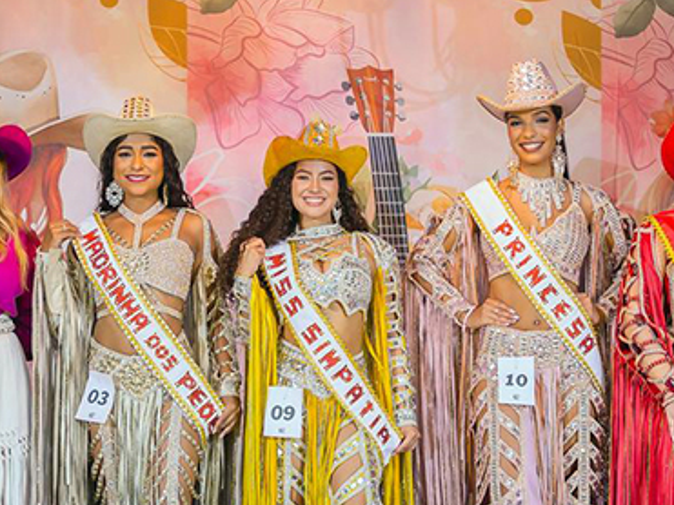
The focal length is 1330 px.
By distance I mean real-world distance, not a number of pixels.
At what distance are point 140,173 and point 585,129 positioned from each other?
1894 millimetres

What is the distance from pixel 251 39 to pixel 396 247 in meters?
0.93

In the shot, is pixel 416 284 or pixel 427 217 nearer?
pixel 416 284

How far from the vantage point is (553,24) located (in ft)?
16.1

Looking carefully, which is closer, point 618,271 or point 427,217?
point 618,271

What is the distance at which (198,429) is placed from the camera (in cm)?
367

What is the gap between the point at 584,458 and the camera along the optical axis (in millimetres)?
3691

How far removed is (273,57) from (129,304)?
1.53 m

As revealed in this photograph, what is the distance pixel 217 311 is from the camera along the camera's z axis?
149 inches

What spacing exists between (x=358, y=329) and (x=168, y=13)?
66.9 inches

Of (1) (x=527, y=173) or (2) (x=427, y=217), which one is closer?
(1) (x=527, y=173)

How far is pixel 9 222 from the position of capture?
3806 mm

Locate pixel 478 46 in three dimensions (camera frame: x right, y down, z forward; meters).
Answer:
(0.52, -0.76, 4.90)

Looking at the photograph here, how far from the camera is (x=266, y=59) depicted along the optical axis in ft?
16.0

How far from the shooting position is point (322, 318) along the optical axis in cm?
367

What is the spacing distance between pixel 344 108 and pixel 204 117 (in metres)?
0.51

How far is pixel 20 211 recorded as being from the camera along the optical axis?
484 centimetres

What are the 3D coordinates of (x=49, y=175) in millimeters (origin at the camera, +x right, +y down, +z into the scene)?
(-1029, -276, 4845)

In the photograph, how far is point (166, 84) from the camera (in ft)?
15.9

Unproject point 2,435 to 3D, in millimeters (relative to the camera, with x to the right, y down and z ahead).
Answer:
(-914, 501, 3678)

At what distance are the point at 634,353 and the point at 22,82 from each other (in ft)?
8.09
